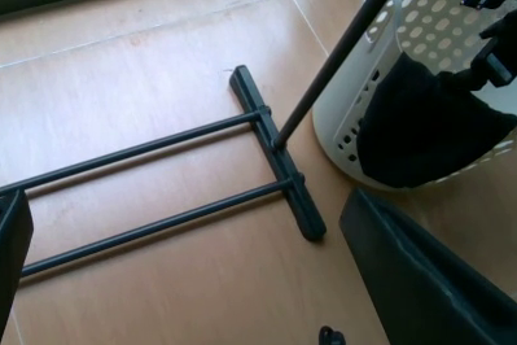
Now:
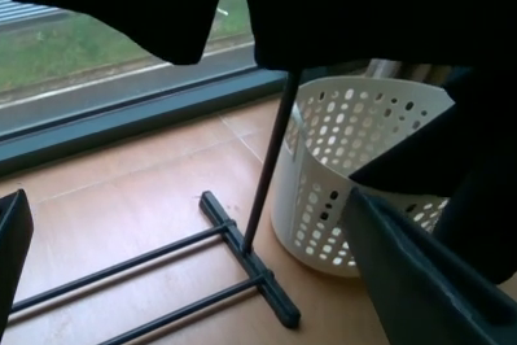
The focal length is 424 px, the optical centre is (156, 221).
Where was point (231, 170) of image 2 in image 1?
[273, 36]
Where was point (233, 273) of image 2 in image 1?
[259, 170]
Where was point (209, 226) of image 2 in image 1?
[238, 110]
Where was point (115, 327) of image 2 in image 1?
[122, 221]
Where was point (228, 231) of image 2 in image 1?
[260, 120]
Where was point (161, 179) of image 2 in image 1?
[187, 38]
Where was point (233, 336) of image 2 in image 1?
[248, 244]
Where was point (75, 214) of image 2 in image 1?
[81, 76]
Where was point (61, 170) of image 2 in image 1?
[65, 12]
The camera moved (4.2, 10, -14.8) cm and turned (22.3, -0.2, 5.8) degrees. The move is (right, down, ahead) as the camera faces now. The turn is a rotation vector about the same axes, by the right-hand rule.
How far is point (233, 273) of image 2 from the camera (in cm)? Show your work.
Match in image 1: (259, 170)
Lens distortion: small
Without the rotation = (259, 170) rotated by (-22.3, 0.2, -5.8) degrees = (266, 327)
Parallax in y = 327 - 273 = 54 px
Pixels from centre = 327 - 221 = 106 px
Depth = (focal length * move down - pixels from centre * move ahead) / parallax = (424 * 10 - 106 * (-14.8)) / 54 = (4240 - (-1568.8)) / 54 = 5808.8 / 54 = 107.6 cm
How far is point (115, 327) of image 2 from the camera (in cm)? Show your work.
Match in image 1: (122, 221)
Lens distortion: small
Without the rotation = (122, 221) rotated by (-22.3, 0.2, -5.8) degrees = (130, 398)
Parallax in y = 398 - 327 = 71 px
Pixels from centre = 398 - 221 = 177 px
Depth = (focal length * move down - pixels from centre * move ahead) / parallax = (424 * 10 - 177 * (-14.8)) / 71 = (4240 - (-2619.6)) / 71 = 6859.6 / 71 = 96.6 cm
